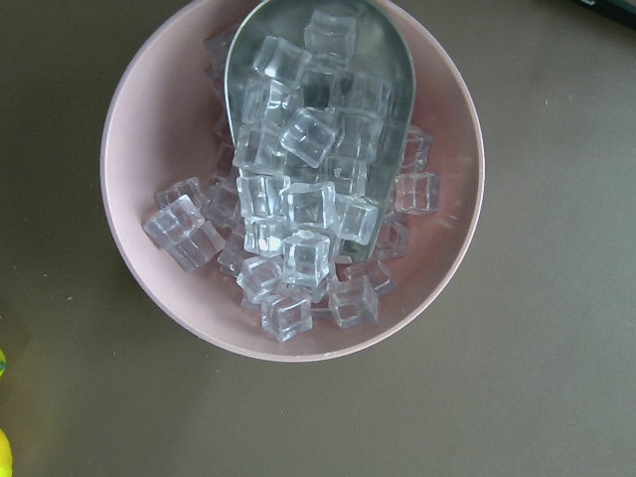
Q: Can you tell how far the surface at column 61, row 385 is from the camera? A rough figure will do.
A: 0.34 m
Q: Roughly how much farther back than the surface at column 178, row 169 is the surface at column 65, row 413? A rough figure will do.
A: 0.05 m
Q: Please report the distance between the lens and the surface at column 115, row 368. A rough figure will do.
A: 0.34 m
